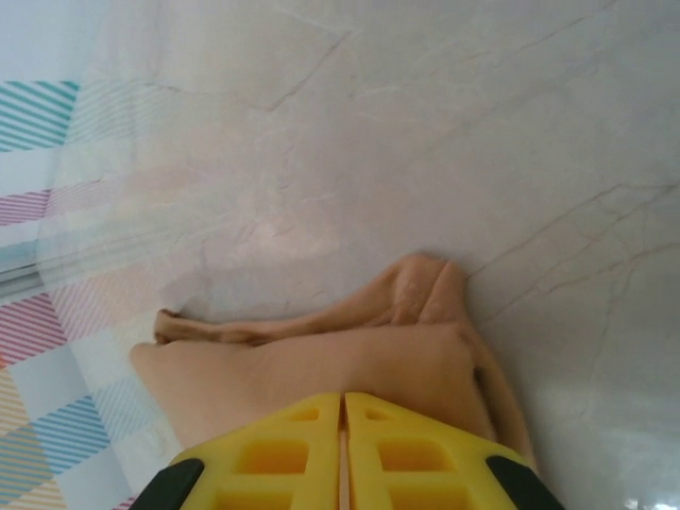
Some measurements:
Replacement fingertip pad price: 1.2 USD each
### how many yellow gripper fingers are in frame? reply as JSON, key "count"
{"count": 2}

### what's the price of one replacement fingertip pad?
1.2 USD each

### Estimate the distance between the camera and the surface at (573, 301). Report lengths in centimetres. Just the number.
7.9

### Give me the direct distance from the surface at (375, 118) to the tan cloth @ (351, 361). Report lengths in centimetres. Just the number.
6.1

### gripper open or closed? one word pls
Closed

### Find the depth of the tan cloth @ (351, 361). Report lengths in centimetres. Just the number.
10.8

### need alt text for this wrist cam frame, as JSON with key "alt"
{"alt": "Yellow gripper over a folded tan item on a marble-look surface, with a colorful checked pattern at the left"}

